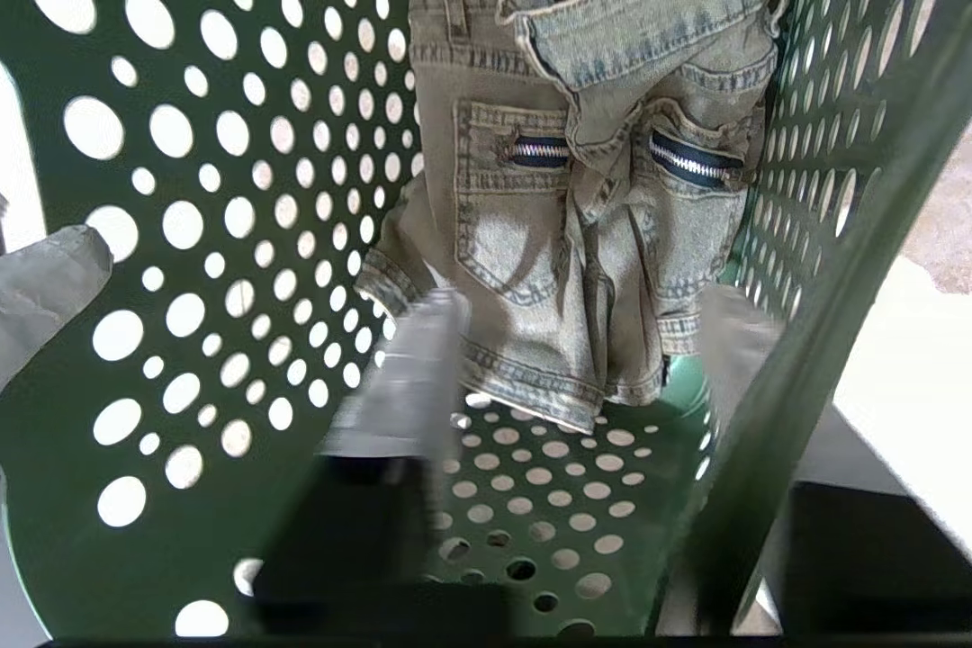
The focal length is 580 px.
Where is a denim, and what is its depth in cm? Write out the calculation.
Location: (579, 241)
Endpoints: (425, 168), (736, 227)
Size in pixels = sqrt((736 - 425)**2 + (227 - 168)**2) = 317 px
True size ~ 20.4 cm
Distance from the camera = focal length * true size / size in pixels = 580 * 20.4 / 317 = 37.3 cm
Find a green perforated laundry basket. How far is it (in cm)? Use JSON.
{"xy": [223, 120], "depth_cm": 21.0}
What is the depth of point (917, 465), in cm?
41.5
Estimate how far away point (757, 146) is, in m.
0.354
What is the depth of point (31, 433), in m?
0.164
